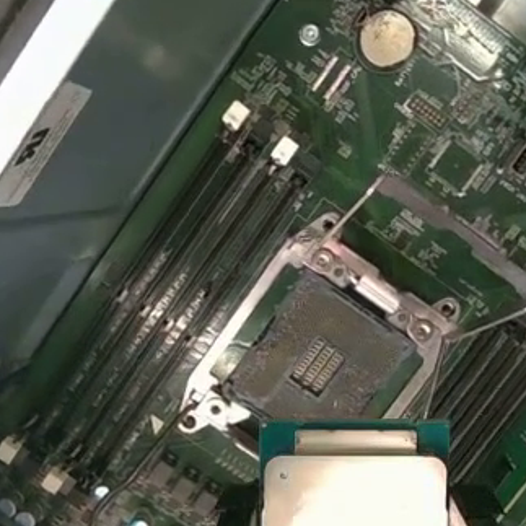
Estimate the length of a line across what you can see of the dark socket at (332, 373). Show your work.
True span ≈ 4.9 cm
Opposite edges: (267, 328), (370, 399)
Span in the image = sqrt((370 - 267)^2 + (399 - 328)^2) = 125 px
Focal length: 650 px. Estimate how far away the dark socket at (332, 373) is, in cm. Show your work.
Distance = focal length * true span / span in the image = 650 * 4.9 / 125 = 25.5 cm
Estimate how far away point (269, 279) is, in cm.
24.6
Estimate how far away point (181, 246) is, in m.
0.242
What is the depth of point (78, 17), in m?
0.092
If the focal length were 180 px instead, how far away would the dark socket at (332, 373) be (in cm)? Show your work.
Distance = focal length * true span / span in the image = 180 * 4.9 / 125 = 7.1 cm
